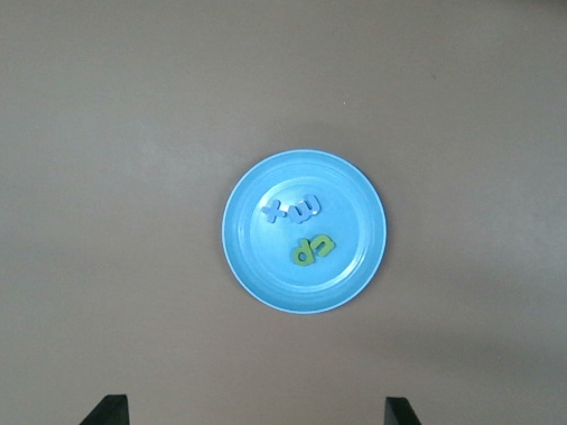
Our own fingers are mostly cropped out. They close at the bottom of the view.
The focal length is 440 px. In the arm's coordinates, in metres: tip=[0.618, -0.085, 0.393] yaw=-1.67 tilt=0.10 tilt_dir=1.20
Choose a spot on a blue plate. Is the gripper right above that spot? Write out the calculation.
Blue plate: pixel (353, 202)
Spot straight below the gripper: (304, 286)
Gap right in the image ≈ 0.062 m
Gap up in the image ≈ 0.104 m
Image right, in the arm's axes = (cos(yaw), sin(yaw)) = (cos(-1.67), sin(-1.67)) = (-0.099, -0.995)
Image up, in the arm's axes = (-sin(yaw), cos(yaw)) = (0.995, -0.099)
Move = gap right × image right + gap up × image up = 0.062 × (-0.099, -0.995) + 0.104 × (0.995, -0.099) = (0.097, -0.072) m
Goal = tip + move = (0.618, -0.085) + (0.097, -0.072) = (0.715, -0.157) m
Distance to move = √(0.097² + (-0.072)²) = 0.121 m
Lined up (within 0.02 m)? 0.121 ≥ 0.02, so no
